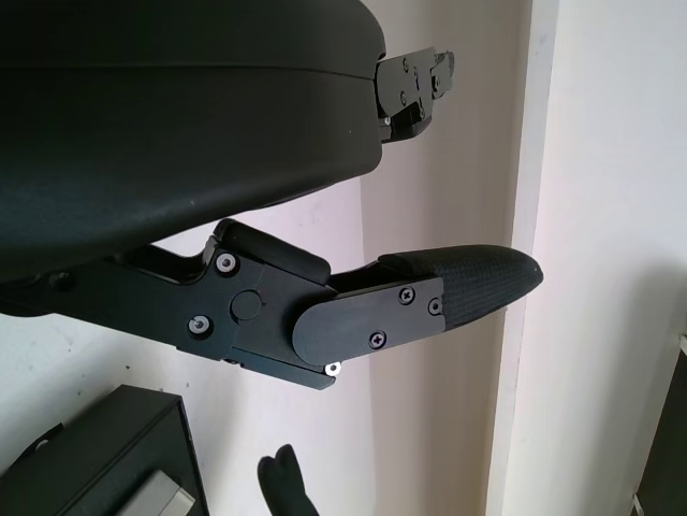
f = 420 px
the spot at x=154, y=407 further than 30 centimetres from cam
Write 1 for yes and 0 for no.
0
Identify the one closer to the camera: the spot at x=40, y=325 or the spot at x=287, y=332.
The spot at x=287, y=332, by the look of it.
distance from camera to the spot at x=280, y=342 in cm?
8.5 centimetres or so.
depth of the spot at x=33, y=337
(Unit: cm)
Roughly 13.3 centimetres.
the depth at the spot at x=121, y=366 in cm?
Its depth is about 16.6 centimetres.
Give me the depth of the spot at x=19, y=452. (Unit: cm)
That's 13.2 centimetres.
